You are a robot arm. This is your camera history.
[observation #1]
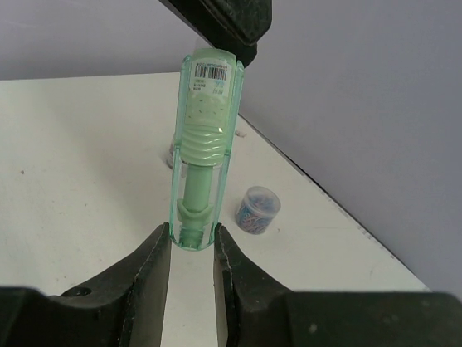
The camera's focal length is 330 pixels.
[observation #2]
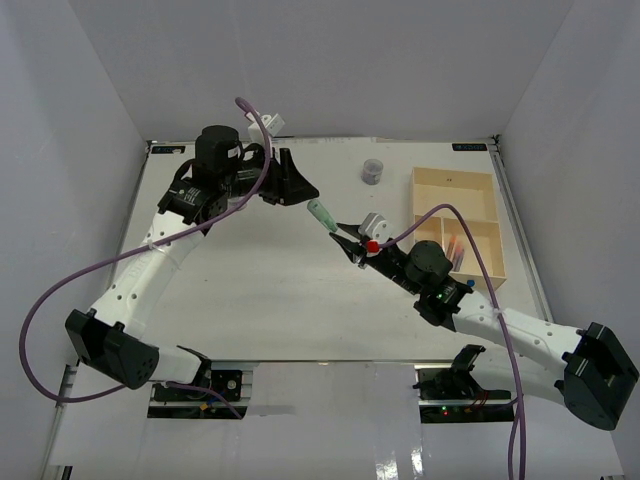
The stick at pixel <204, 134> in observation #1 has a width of 25 mm.
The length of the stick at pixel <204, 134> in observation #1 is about 87 mm.
